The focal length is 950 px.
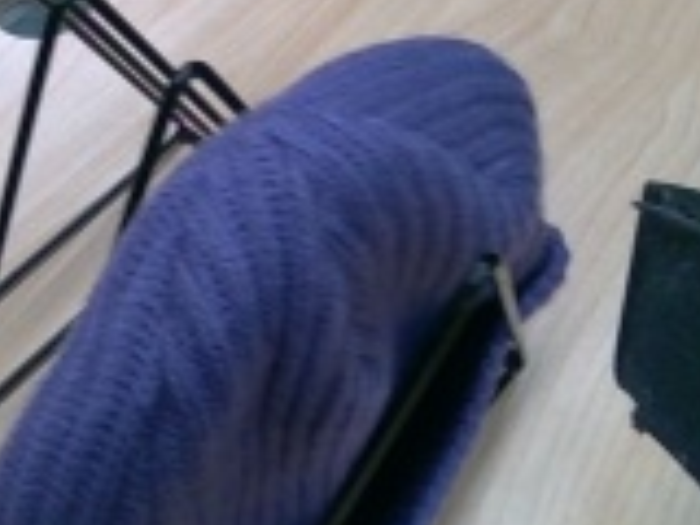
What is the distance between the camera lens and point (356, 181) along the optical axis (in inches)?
6.22

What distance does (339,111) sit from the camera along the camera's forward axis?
16.3 centimetres

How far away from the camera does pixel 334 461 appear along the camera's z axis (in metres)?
0.20

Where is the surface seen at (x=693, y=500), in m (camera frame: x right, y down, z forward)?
(0.104, 0.073, 0.331)

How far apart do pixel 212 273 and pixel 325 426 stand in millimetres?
47

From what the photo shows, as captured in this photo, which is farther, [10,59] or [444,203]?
[10,59]

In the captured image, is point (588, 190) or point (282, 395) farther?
point (588, 190)

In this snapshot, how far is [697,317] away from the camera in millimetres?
96

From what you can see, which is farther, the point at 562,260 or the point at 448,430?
the point at 562,260

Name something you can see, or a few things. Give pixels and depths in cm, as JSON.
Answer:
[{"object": "purple knit beanie", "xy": [277, 317], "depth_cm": 15.4}]

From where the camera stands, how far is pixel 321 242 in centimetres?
15.5

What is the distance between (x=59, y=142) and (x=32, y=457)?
24.8cm

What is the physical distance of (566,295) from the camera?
36.6cm

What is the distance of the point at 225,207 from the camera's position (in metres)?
0.15

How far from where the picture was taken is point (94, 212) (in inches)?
14.04

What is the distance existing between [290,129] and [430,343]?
7.2 cm

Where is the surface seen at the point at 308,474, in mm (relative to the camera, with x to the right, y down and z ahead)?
(-9, 43, 199)
